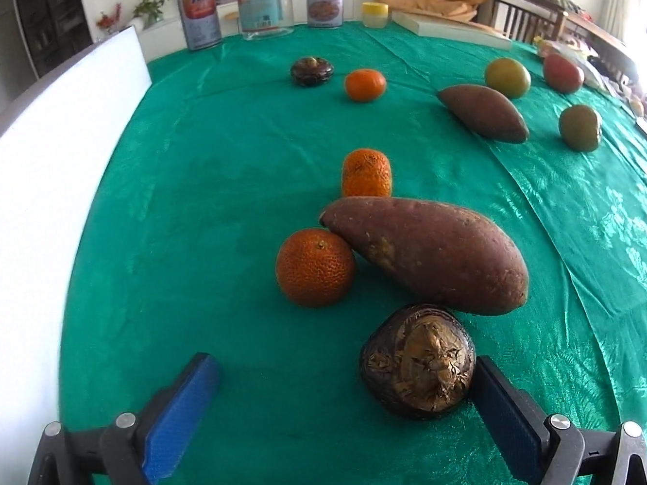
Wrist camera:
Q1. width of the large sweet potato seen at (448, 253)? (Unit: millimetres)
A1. About 36 millimetres

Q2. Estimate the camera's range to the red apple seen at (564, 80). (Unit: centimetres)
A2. About 27.9 centimetres

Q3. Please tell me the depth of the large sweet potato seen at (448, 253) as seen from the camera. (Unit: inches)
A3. About 4.1 inches

